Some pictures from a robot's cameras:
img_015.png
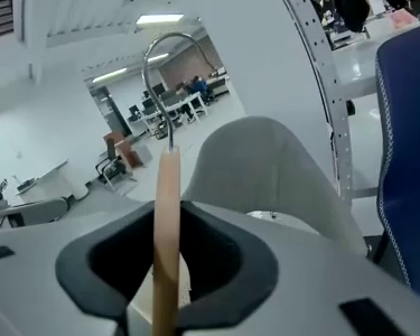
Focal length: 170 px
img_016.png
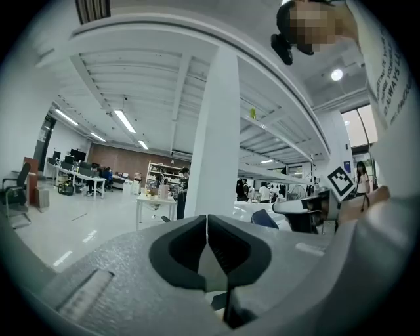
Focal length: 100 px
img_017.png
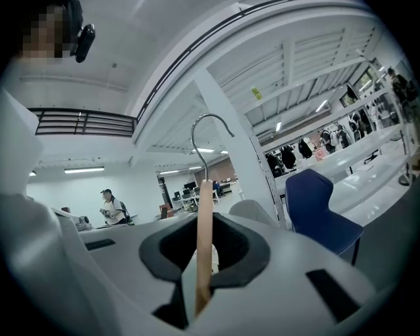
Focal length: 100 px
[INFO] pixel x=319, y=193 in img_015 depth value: 0.3m
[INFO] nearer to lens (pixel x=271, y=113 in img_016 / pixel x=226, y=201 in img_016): pixel x=226, y=201 in img_016
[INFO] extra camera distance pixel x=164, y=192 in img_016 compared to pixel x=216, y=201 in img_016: 1.6m
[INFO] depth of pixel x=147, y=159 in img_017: 3.6m
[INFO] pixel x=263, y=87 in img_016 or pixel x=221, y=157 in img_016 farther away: pixel x=263, y=87 in img_016
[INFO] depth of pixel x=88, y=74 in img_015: 3.1m
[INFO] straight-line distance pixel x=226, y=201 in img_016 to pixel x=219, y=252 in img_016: 0.4m
